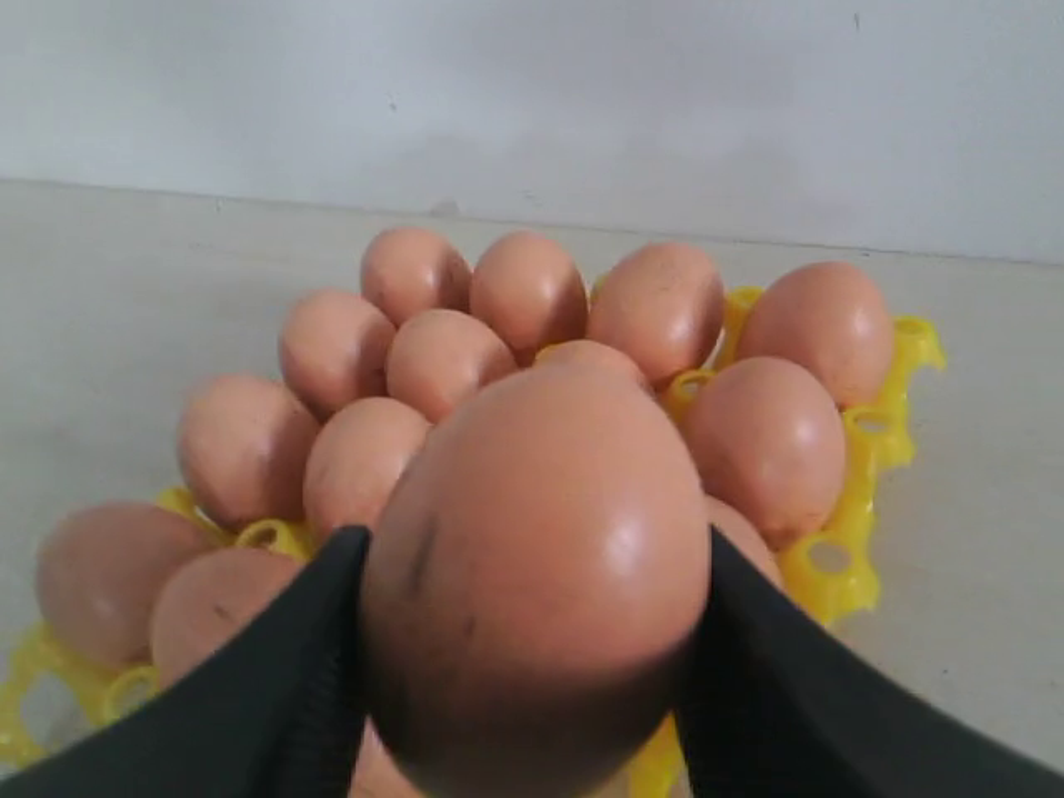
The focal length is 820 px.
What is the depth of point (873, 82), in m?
0.315
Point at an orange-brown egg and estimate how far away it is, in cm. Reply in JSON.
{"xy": [444, 356], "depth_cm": 24.8}
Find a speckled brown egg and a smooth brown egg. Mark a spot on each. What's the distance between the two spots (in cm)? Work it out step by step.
Speckled brown egg: at (245, 433), depth ≈ 24.4 cm
Smooth brown egg: at (822, 316), depth ≈ 22.5 cm
Gap across the image ≈ 16.8 cm
Depth gap = 24.4 - 22.5 = 1.9 cm
Distance = √(gap across the image² + depth gap²) = √(16.8² + 1.9²) = 16.9 cm
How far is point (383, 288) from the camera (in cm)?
29.6
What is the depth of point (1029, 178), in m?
0.312
